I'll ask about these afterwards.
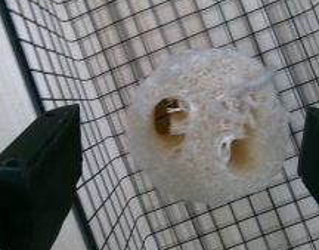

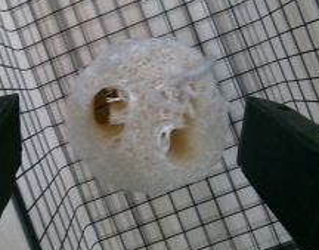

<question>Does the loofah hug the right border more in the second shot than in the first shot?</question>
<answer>no</answer>
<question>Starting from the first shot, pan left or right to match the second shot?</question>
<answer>right</answer>
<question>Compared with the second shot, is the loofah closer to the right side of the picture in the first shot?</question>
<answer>yes</answer>
